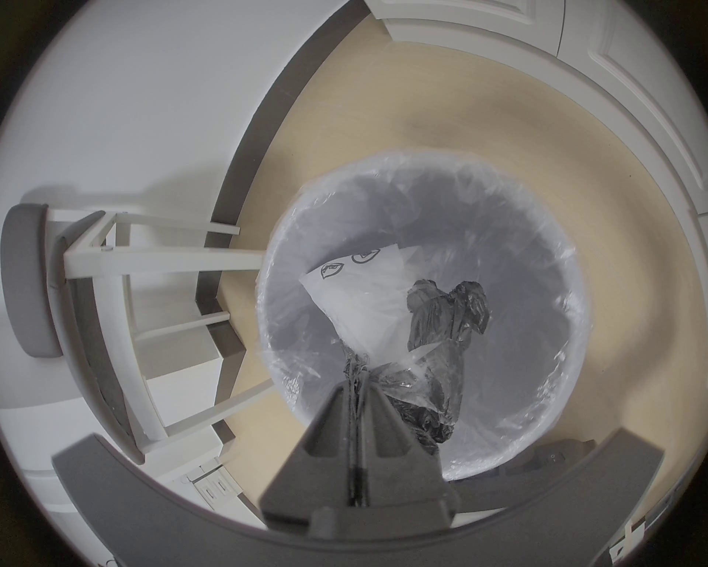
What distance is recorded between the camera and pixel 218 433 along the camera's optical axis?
2.666 ft

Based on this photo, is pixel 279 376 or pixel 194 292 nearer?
pixel 279 376

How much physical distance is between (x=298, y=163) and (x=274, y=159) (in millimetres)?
114

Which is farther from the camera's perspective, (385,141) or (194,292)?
(194,292)

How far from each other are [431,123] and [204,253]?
1.446 ft

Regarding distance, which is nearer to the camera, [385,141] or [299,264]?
[299,264]

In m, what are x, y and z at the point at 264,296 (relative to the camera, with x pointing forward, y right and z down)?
(0.154, -0.076, 0.010)

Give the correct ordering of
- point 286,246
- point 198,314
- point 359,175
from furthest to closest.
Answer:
point 198,314
point 286,246
point 359,175

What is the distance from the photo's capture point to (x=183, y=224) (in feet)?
1.332

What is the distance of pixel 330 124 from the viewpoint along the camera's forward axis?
383 mm

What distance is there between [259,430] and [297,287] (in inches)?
35.20

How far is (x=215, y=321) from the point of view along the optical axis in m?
0.603

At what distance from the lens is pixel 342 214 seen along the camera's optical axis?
0.134 metres

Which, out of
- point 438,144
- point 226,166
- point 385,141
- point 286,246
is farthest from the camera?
point 226,166

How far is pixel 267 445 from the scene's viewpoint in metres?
0.664

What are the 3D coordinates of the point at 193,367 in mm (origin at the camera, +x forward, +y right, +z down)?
(453, -501, 259)

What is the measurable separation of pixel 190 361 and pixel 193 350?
4.3cm

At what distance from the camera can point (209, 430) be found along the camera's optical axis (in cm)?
79.8

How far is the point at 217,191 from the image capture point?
46.9cm

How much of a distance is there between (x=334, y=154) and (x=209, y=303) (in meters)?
0.723

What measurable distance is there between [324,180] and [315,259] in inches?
2.62

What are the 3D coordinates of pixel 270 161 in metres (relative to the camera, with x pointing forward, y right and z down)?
(0.489, -0.252, -0.371)

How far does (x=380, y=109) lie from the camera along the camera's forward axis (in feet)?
1.061
